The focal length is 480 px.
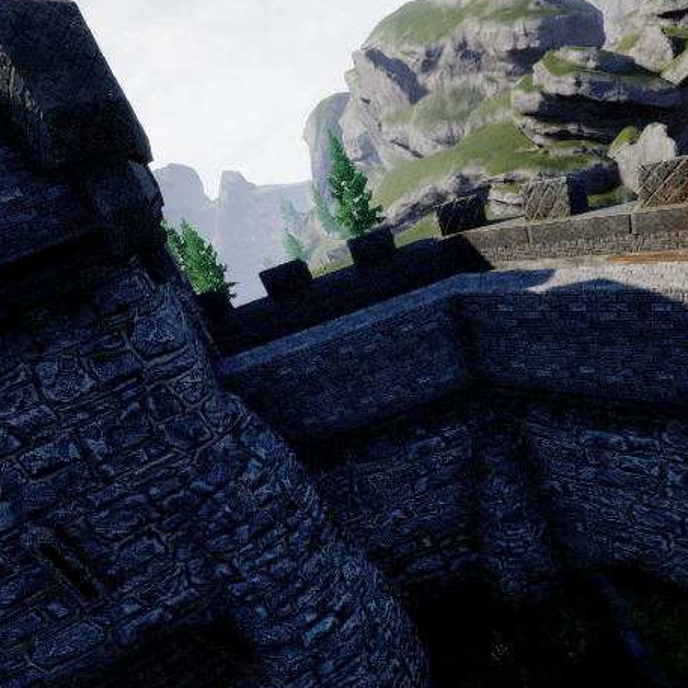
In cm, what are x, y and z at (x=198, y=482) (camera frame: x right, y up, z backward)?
(-282, -274, -975)

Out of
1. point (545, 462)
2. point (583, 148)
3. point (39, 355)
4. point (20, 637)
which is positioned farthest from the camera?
point (583, 148)

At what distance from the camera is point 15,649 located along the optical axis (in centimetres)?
975

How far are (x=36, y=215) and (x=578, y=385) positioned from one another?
1024 centimetres

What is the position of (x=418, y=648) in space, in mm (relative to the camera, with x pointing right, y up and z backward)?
(2194, -8837, -13472)

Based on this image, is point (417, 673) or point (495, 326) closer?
point (495, 326)

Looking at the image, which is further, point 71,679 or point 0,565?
point 71,679

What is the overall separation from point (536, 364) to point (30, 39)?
10067 millimetres

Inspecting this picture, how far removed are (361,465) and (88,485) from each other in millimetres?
6715

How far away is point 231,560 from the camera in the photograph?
10329 millimetres

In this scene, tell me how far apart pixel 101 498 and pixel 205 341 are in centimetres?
425

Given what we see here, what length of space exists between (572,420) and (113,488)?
1015 cm

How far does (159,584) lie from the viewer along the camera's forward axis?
1028 cm

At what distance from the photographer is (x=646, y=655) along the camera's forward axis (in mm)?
11526

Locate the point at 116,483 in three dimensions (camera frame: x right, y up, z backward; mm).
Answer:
(-4162, -2617, -9357)

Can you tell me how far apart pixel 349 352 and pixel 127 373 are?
4.72 m

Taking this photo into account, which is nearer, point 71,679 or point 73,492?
point 73,492

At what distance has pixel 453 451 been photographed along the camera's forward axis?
13478mm

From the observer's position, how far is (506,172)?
194ft

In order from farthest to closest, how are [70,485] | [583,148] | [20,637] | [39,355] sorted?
[583,148] → [20,637] → [70,485] → [39,355]

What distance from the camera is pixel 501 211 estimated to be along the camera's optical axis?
2404 inches

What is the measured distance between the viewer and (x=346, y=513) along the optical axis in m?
14.2

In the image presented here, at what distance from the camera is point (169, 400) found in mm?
9184
